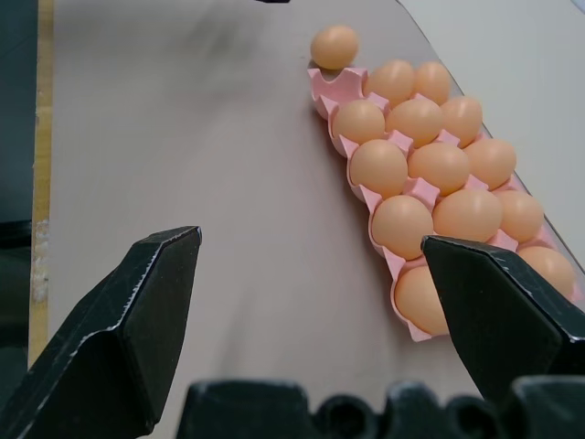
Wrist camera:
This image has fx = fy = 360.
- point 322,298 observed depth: 23.1 centimeters
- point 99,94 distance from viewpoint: 27.6 centimeters
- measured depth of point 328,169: 29.1 centimeters
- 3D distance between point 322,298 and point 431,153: 13.2 centimeters
